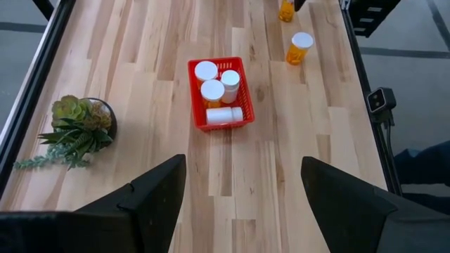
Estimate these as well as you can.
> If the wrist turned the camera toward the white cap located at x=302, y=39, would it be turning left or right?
Right.
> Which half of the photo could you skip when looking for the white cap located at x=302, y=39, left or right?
Left.
